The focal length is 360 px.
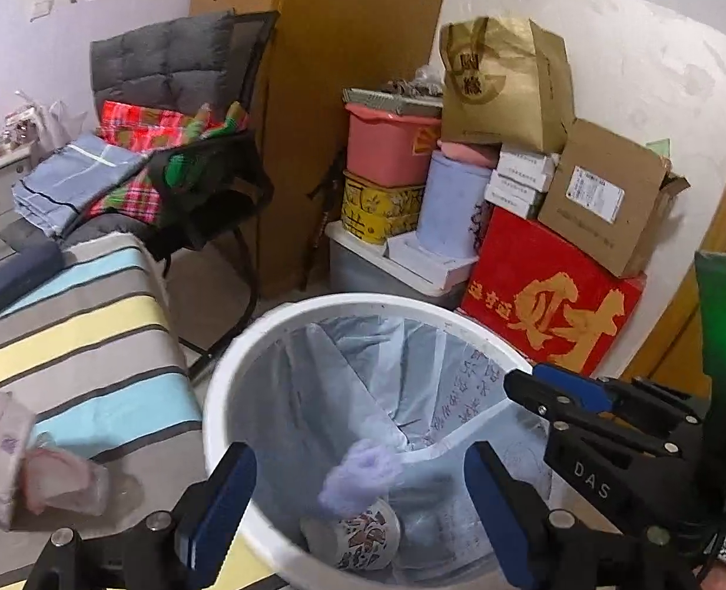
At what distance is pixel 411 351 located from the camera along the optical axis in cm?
31.8

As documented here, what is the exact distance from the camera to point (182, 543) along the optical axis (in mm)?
58

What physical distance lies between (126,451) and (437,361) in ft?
0.841

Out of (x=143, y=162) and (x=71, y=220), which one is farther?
(x=143, y=162)

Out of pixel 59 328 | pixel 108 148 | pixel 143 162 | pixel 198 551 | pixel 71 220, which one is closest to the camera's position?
pixel 198 551

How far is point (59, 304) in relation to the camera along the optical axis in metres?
0.248

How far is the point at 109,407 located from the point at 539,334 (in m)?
0.854

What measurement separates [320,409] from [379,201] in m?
0.739

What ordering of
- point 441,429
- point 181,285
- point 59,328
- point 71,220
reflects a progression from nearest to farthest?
point 59,328, point 441,429, point 71,220, point 181,285

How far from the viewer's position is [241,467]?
0.094 m

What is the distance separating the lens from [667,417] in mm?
128

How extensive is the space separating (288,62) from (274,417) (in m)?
0.836

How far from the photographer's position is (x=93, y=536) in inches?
4.43

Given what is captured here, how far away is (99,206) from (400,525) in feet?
2.111

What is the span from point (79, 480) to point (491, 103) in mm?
848

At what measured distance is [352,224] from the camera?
1.051 m

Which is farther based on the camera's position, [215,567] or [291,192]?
[291,192]

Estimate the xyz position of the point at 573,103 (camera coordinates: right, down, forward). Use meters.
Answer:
(0.493, -0.483, 0.672)

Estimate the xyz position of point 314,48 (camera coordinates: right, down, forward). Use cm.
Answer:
(-11.8, -63.3, 75.6)

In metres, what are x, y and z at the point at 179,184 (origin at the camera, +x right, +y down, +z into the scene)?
(-0.307, -0.198, 0.538)

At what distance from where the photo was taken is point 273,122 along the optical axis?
0.822 metres

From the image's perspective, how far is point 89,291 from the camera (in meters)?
0.268
